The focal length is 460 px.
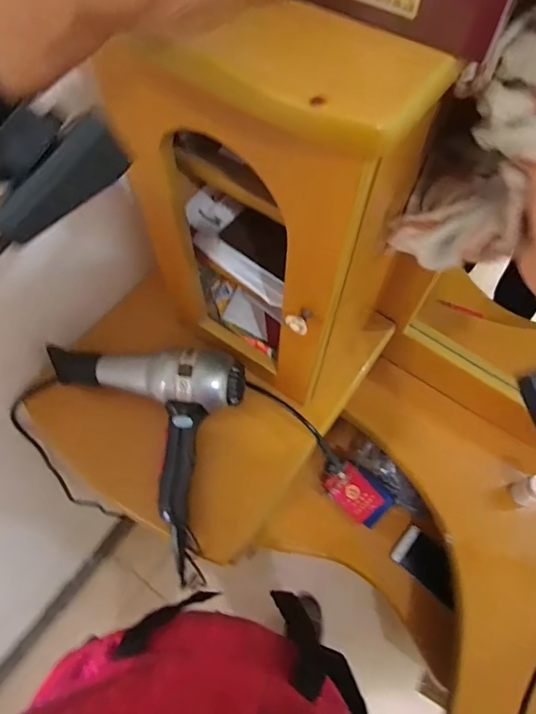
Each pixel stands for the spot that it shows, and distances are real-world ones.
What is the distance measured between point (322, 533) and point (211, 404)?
408 millimetres

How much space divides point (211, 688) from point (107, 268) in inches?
21.80

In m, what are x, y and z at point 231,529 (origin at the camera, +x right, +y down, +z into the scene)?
(-0.043, 0.213, 0.577)

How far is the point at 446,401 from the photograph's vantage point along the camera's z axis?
75.7 cm

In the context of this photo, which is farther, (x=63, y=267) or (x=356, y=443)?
(x=356, y=443)

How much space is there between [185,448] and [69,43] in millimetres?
459

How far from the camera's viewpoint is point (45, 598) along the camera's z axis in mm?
1080

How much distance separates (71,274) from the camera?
64.8cm

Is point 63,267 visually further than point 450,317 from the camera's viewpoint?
No

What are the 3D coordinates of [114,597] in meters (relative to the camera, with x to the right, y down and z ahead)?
(-0.397, 0.625, 1.240)

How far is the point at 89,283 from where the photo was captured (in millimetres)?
681

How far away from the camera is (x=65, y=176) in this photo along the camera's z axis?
204 mm

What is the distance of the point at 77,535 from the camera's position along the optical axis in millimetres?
1079

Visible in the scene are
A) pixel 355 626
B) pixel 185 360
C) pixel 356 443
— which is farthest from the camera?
pixel 355 626

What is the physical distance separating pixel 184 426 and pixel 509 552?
1.657 ft

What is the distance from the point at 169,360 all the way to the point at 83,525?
0.699m

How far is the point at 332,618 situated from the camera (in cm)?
145.3

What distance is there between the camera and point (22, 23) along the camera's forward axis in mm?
185

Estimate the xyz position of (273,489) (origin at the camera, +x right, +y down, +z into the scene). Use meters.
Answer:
(0.008, 0.171, 0.604)

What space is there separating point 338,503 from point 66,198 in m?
0.712

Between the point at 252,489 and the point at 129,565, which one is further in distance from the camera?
the point at 129,565

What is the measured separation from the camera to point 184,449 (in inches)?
22.89

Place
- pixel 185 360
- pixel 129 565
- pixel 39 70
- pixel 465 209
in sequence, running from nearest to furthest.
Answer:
pixel 39 70 < pixel 465 209 < pixel 185 360 < pixel 129 565
